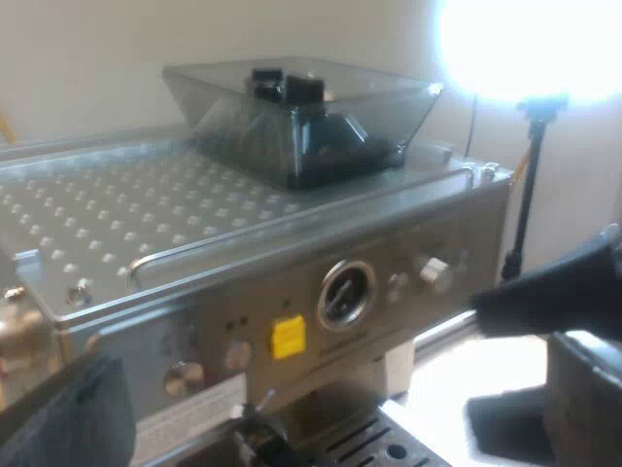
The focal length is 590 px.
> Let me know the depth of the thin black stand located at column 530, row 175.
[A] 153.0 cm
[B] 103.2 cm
[B] 103.2 cm
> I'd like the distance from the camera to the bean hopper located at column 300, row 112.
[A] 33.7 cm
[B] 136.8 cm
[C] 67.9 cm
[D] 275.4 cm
[A] 33.7 cm
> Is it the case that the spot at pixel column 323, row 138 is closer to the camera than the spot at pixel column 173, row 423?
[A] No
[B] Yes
[A] No
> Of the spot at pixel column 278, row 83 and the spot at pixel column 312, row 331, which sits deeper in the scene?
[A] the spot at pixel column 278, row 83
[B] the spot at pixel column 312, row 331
[A] the spot at pixel column 278, row 83
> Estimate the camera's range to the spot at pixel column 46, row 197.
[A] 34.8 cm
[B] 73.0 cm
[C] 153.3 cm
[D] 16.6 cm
[A] 34.8 cm
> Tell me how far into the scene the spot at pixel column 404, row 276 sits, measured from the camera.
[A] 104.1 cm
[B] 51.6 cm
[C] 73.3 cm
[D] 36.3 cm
[D] 36.3 cm
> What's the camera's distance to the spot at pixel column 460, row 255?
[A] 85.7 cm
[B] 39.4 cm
[B] 39.4 cm
